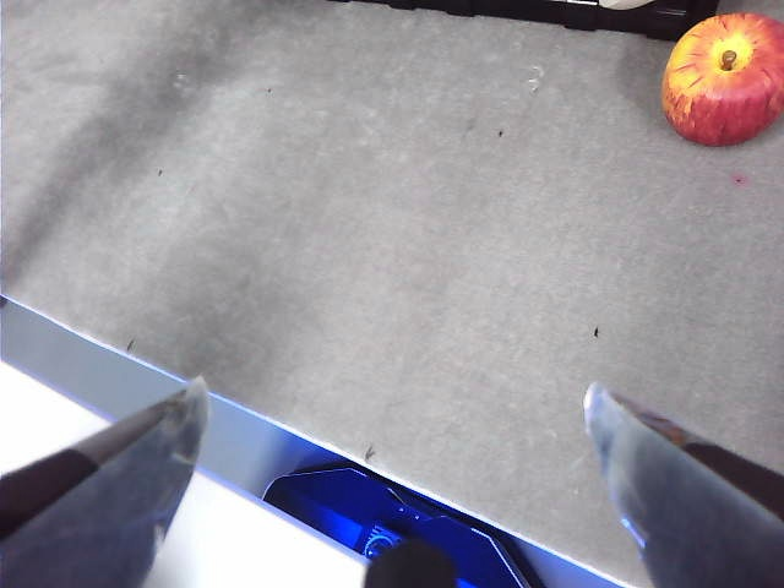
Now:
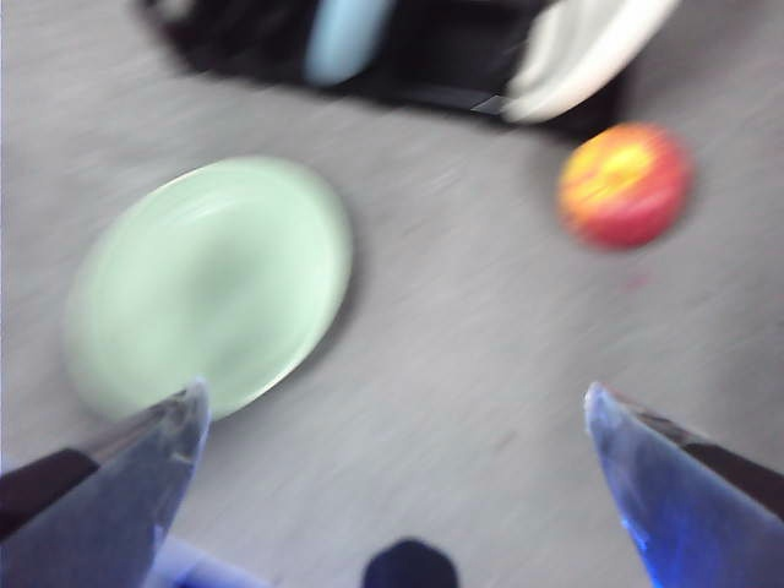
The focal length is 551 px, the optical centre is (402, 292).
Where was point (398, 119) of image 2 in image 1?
[487, 22]
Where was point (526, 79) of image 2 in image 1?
out of view
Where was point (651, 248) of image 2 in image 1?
[759, 143]
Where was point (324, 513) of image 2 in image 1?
[409, 398]
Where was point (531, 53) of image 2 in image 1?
out of view
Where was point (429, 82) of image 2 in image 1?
out of view
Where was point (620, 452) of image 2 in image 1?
on the gripper
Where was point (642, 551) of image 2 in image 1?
on the gripper
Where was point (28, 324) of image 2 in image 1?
[137, 227]
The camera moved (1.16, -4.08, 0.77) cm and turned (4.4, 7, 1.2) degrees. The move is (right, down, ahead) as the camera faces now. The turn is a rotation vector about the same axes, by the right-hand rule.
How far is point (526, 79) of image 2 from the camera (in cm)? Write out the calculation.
Same point in image 1: out of view, so can't triangulate
Estimated depth ≈ 42.1 cm
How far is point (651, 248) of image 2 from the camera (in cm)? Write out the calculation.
Same point in image 1: (759, 143)
Lens distortion: small
Without the rotation = (759, 143) rotated by (-4.4, -7, -1.2) degrees = (663, 190)
Parallax in y = 190 − 248 = -58 px
Pixels from centre = 190 − 292 = -102 px
Depth = (focal length × move down − pixels from centre × move ahead) ÷ parallax = (551 × (-4.08) − (-102) × 0.77) ÷ (-58) = (-2248.08 − (-78.54)) ÷ (-58) = -2169.54 ÷ (-58) = 37.4 cm
